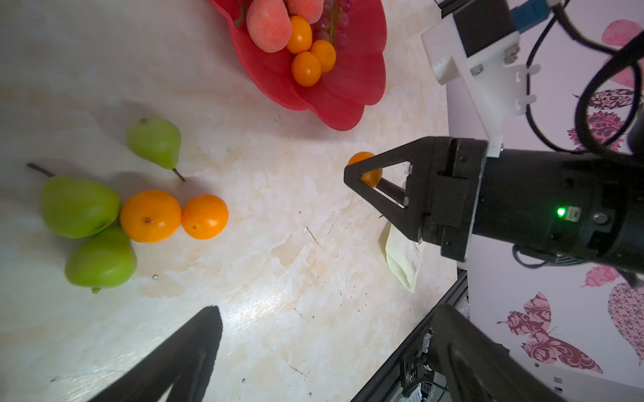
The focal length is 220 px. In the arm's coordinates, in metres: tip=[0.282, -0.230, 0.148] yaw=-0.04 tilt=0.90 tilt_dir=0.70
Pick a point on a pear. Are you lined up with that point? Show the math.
Pear: pixel (101, 264)
Spot straight below the gripper: (212, 266)
Error right in the image ~ -0.070 m
Error up in the image ~ 0.015 m
Image right, in the arm's axes = (cos(yaw), sin(yaw)) = (cos(-0.04), sin(-0.04)) = (0.999, -0.040)
Image up, in the arm's axes = (-sin(yaw), cos(yaw)) = (0.040, 0.999)
Move = error right * image right + error up * image up = -0.070 * (0.999, -0.040) + 0.015 * (0.040, 0.999) = (-0.069, 0.018) m
Goal = tip + move = (0.282, -0.230) + (-0.069, 0.018) = (0.213, -0.212) m
Length of the move = sqrt((-0.069)**2 + 0.018**2) = 0.071 m
Lined up (within 0.02 m)? 0.071 >= 0.02, so no
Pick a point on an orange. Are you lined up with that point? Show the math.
Orange: pixel (151, 212)
Spot straight below the gripper: (212, 266)
Error right in the image ~ -0.049 m
Error up in the image ~ 0.043 m
Image right, in the arm's axes = (cos(yaw), sin(yaw)) = (cos(-0.04), sin(-0.04)) = (0.999, -0.040)
Image up, in the arm's axes = (-sin(yaw), cos(yaw)) = (0.040, 0.999)
Move = error right * image right + error up * image up = -0.049 * (0.999, -0.040) + 0.043 * (0.040, 0.999) = (-0.047, 0.045) m
Goal = tip + move = (0.282, -0.230) + (-0.047, 0.045) = (0.235, -0.185) m
Length of the move = sqrt((-0.047)**2 + 0.045**2) = 0.065 m
Lined up (within 0.02 m)? 0.065 >= 0.02, so no
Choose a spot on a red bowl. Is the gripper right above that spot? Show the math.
Red bowl: pixel (350, 87)
Spot straight below the gripper: (212, 266)
Error right in the image ~ 0.143 m
Error up in the image ~ 0.192 m
Image right, in the arm's axes = (cos(yaw), sin(yaw)) = (cos(-0.04), sin(-0.04)) = (0.999, -0.040)
Image up, in the arm's axes = (-sin(yaw), cos(yaw)) = (0.040, 0.999)
Move = error right * image right + error up * image up = 0.143 * (0.999, -0.040) + 0.192 * (0.040, 0.999) = (0.151, 0.186) m
Goal = tip + move = (0.282, -0.230) + (0.151, 0.186) = (0.433, -0.044) m
Length of the move = sqrt(0.151**2 + 0.186**2) = 0.240 m
Lined up (within 0.02 m)? 0.240 >= 0.02, so no
